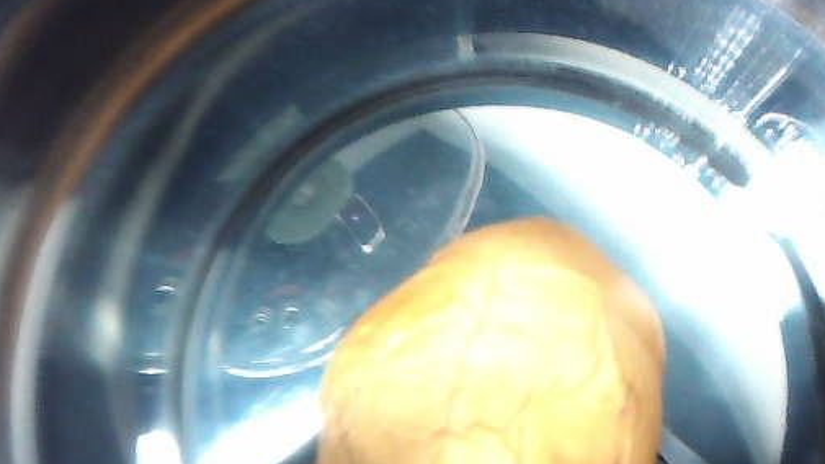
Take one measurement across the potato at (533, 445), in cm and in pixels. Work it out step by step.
True size ≈ 4.3 cm
Endpoints: (321, 434), (655, 452)
Size in pixels = √((655 - 321)² + (452 - 434)²) = 334 px
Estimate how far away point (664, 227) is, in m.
0.151
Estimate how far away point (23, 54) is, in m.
0.106
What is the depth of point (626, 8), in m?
0.140
